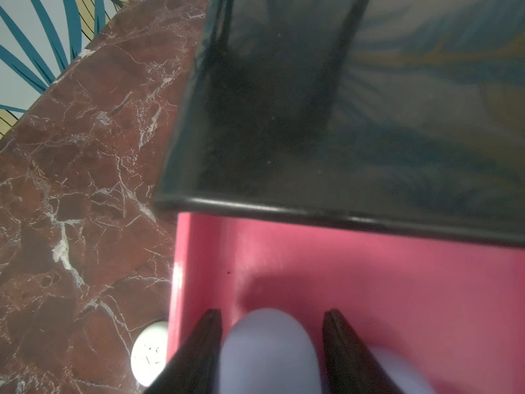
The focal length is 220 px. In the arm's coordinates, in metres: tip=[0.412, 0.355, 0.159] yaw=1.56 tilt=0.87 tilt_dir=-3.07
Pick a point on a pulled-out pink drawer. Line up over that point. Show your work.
Pulled-out pink drawer: pixel (483, 312)
Where the gripper would land: (274, 317)
Error right in the image ~ 0.093 m
Error up in the image ~ 0.003 m
Image right, in the arm's axes = (cos(yaw), sin(yaw)) = (cos(1.56), sin(1.56)) = (0.011, 1.000)
Image up, in the arm's axes = (-sin(yaw), cos(yaw)) = (-1.000, 0.011)
Move = error right * image right + error up * image up = 0.093 * (0.011, 1.000) + 0.003 * (-1.000, 0.011) = (-0.002, 0.093) m
Goal = tip + move = (0.412, 0.355) + (-0.002, 0.093) = (0.410, 0.448) m
Length of the move = sqrt((-0.002)**2 + 0.093**2) = 0.093 m
Lined up already (within 0.02 m)? 0.093 >= 0.02, so no
